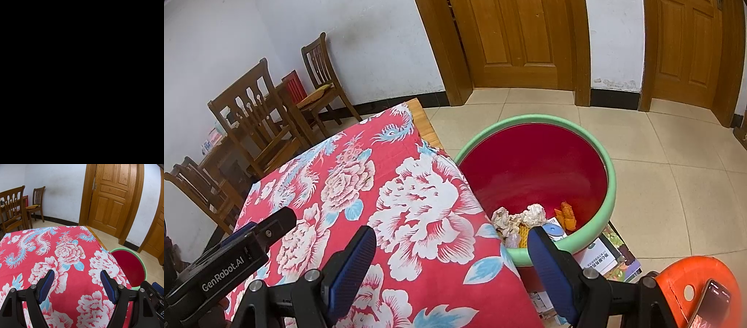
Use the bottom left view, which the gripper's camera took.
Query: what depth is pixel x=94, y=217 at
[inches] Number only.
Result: 62.8
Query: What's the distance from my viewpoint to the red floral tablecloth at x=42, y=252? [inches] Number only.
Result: 10.5
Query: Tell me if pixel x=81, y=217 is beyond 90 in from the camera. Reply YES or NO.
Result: NO
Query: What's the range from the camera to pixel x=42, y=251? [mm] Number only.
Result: 270
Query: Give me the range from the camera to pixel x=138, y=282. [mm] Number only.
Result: 295
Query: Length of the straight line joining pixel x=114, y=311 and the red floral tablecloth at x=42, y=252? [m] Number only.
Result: 0.288
